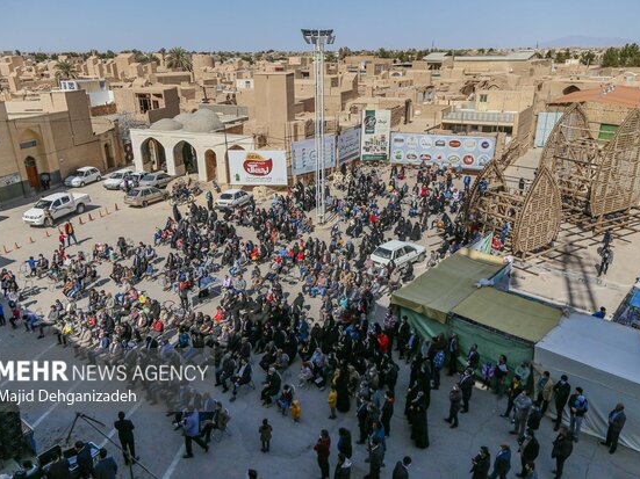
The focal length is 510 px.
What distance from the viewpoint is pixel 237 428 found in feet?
37.6

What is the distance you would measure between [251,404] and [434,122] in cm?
3292

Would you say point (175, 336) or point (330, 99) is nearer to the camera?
point (175, 336)

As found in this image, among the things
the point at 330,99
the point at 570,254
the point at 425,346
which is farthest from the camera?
the point at 330,99

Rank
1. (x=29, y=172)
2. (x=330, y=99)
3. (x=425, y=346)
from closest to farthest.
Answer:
1. (x=425, y=346)
2. (x=29, y=172)
3. (x=330, y=99)

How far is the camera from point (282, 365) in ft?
41.8

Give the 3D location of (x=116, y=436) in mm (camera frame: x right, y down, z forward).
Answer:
(-4493, 4364, 11349)

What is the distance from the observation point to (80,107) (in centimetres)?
3400

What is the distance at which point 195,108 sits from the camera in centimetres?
4328

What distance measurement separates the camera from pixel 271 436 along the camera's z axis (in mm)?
10815

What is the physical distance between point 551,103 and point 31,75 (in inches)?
2851

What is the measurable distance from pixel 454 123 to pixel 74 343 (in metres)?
32.3

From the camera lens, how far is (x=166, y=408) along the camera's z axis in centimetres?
1208

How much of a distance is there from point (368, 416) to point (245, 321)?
5102 mm

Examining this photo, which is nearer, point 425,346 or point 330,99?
point 425,346

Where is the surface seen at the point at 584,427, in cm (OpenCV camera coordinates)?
(571, 406, 1113)

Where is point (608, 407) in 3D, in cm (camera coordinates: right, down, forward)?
(600, 351, 1075)

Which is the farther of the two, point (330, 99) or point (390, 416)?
point (330, 99)

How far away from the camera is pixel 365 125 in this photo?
35.3 m

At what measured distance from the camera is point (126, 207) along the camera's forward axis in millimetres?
28813

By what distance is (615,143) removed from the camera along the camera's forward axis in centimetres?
2179

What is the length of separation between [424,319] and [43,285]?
1385 centimetres

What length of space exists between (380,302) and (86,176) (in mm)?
24325
